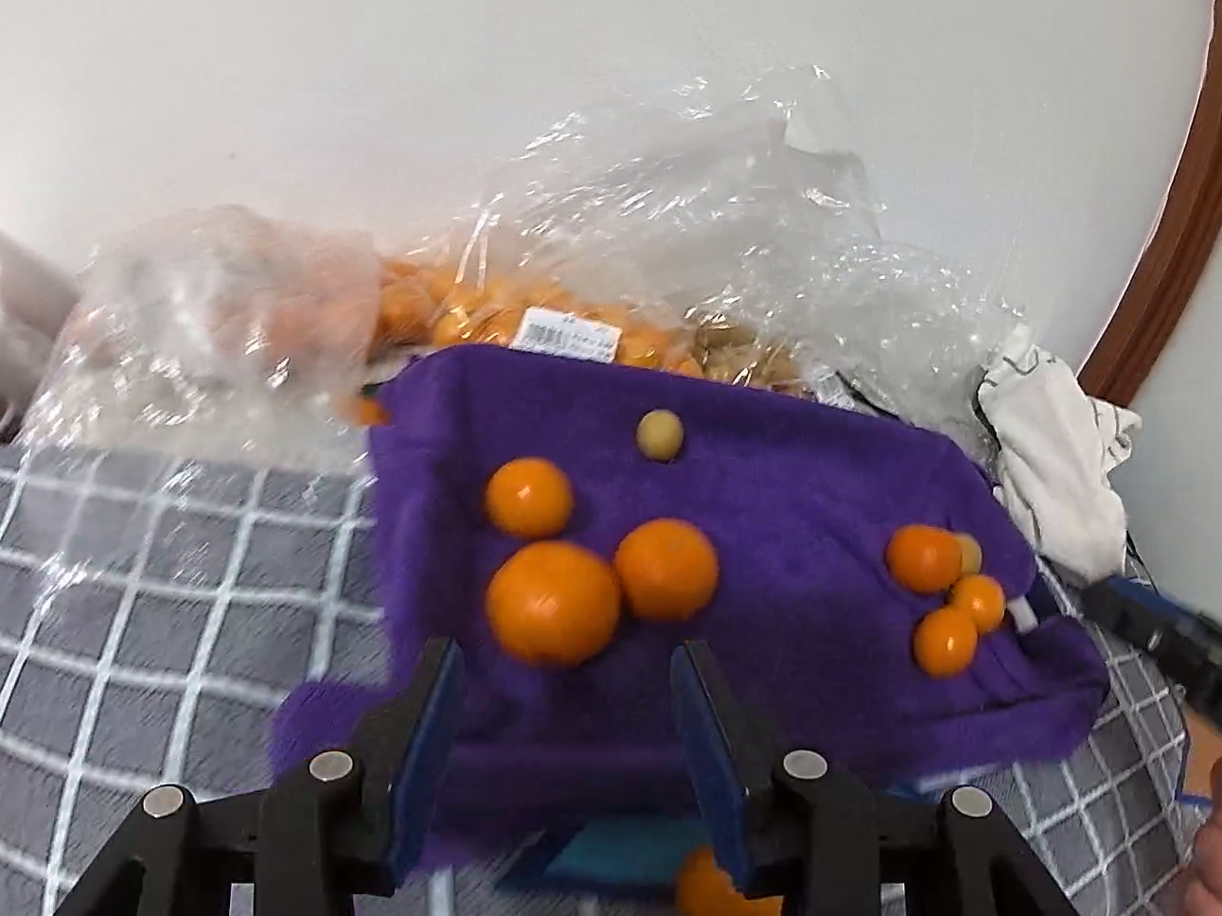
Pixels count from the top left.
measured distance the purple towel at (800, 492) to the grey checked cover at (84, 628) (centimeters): 34.3
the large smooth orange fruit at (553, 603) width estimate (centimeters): 4.4
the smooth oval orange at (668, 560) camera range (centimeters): 20.9
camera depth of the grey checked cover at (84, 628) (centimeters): 15.9
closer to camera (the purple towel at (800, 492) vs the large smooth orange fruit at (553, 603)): large smooth orange fruit
